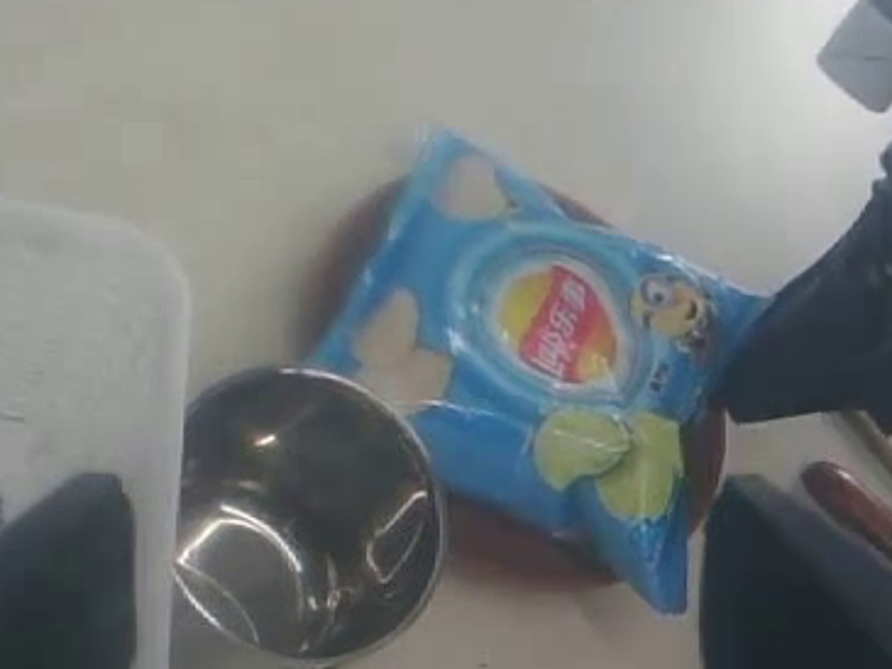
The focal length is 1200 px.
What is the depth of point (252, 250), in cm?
38.7
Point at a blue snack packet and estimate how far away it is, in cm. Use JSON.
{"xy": [546, 347], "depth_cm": 37.8}
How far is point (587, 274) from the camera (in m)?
0.397
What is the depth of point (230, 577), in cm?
31.5
